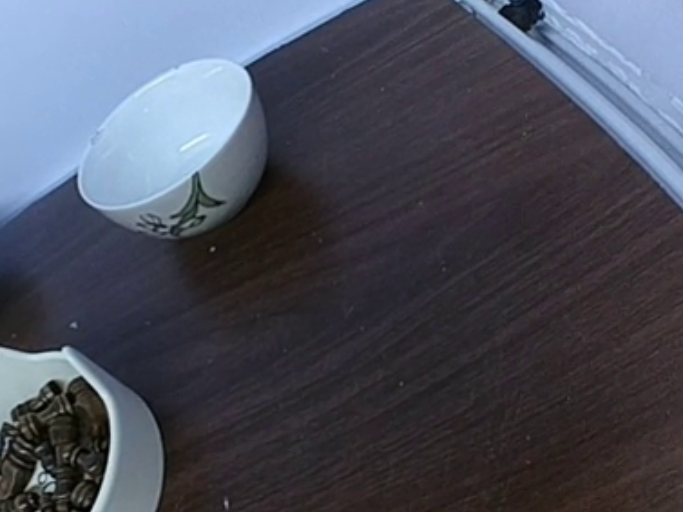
Q1. Depth to pixel (218,357), please.
A: 596 mm
B: 308 mm
C: 2231 mm
D: 1153 mm
A1. B

Q2. Pixel (384,239) vs pixel (484,15): is the first one farther from the camera?
A: Yes
B: No
A2. B

Q3. Under 800 mm from the camera, pixel (457,138)?
A: Yes
B: No
A3. A

Q4. Tell me the distance between pixel (357,241) and pixel (457,138).
A: 83 mm
B: 39 mm
C: 371 mm
D: 176 mm
A4. A

Q5. Depth of pixel (366,69) from the viewer?
A: 403 mm
B: 217 mm
A5. A

Q6. Tell me the distance between the camera and pixel (540,145).
A: 1339 mm
B: 311 mm
C: 150 mm
D: 646 mm
A6. B

Q7. Report the depth value at pixel (357,241).
A: 318 mm
B: 183 mm
A7. A

